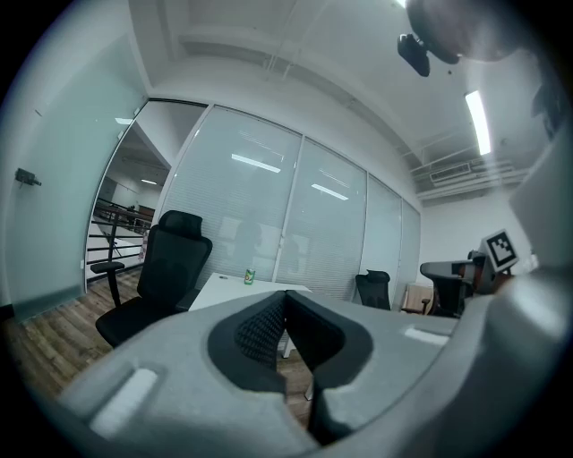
Q: Which one's further back, the spot at [397, 151] or the spot at [234, 122]?
A: the spot at [397, 151]
Q: How much farther from the camera is the spot at [338, 111] than the spot at [312, 199] (feet)? No need to be exact.
A: 1 foot
Q: For my depth test, please say which of the spot at [189, 170] and the spot at [390, 136] is the farther object.
A: the spot at [390, 136]
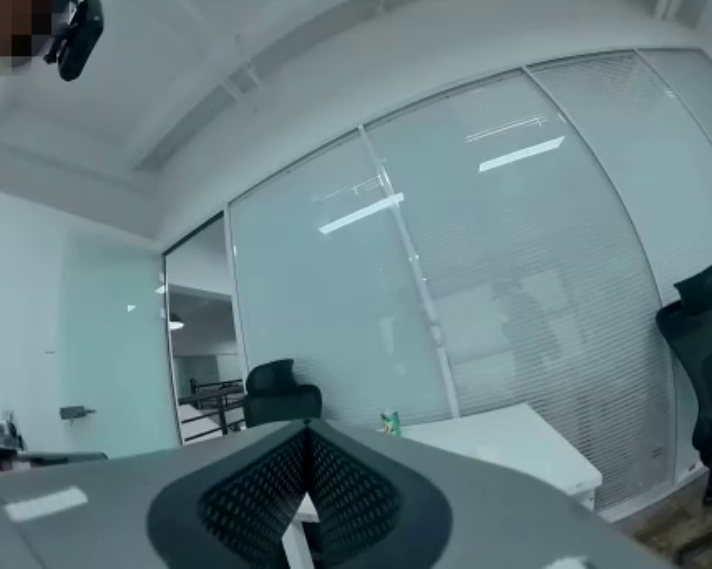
Q: Which one's further back, the spot at [498, 231] or the spot at [385, 453]?
A: the spot at [498, 231]
Q: How much farther from the camera is the spot at [120, 325] than the spot at [455, 304] (feet)? No need to be exact.
A: 1 foot
Q: For my depth test, please say which of the spot at [198, 191] and the spot at [392, 430] is the farther object.
A: the spot at [198, 191]
